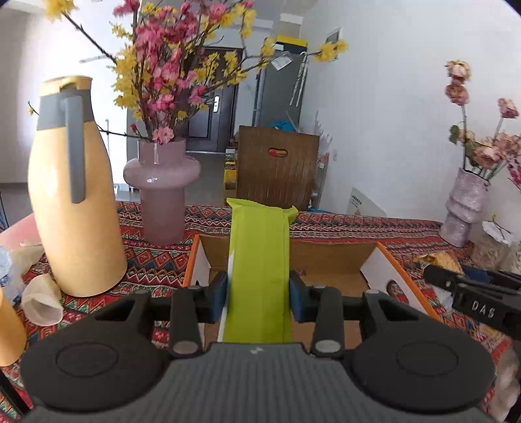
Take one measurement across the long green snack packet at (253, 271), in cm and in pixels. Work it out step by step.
True span ≈ 3.3 cm
Opposite edges: (227, 270), (289, 274)
Span in the image = √((289 − 227)² + (274 − 270)²) = 62 px
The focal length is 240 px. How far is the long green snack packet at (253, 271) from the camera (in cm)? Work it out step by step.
Distance from the camera = focal length × true span ÷ span in the image = 240 × 3.3 ÷ 62 = 12.8 cm
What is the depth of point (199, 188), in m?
2.866
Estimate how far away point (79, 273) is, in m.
0.270
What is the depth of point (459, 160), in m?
0.698
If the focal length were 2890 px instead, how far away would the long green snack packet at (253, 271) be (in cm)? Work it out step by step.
Distance from the camera = focal length × true span ÷ span in the image = 2890 × 3.3 ÷ 62 = 153.8 cm
